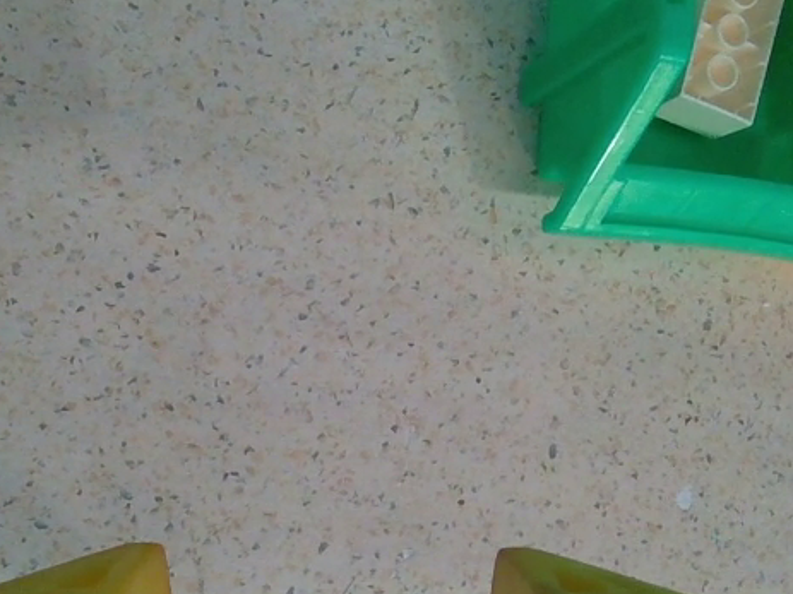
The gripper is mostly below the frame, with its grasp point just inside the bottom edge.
> How much do the fingers need to go left or right to get in line with the cream brick located at [730, 23], in mm? No need to be exact. Just the number. Positive means right.
146
> Please tell me the depth of the cream brick located at [730, 23] as seen from the camera. Answer in mm. No need to be exact. Just the number.
242
> camera view, up or down, to get the fingers pointed at the cream brick located at [730, 23]
up
